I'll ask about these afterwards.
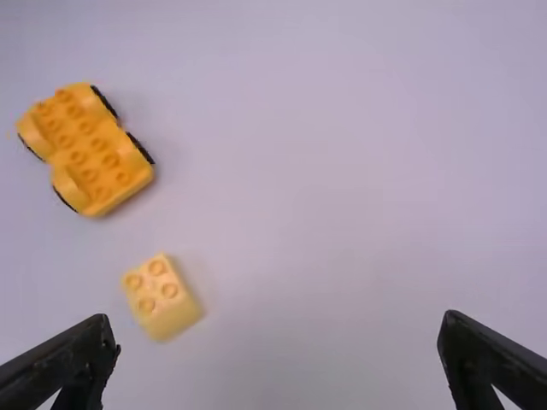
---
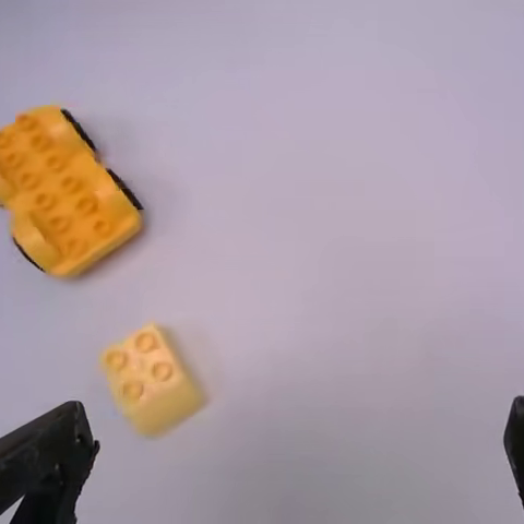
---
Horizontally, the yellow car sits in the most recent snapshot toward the left.
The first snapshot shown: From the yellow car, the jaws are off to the right as seen in the photo.
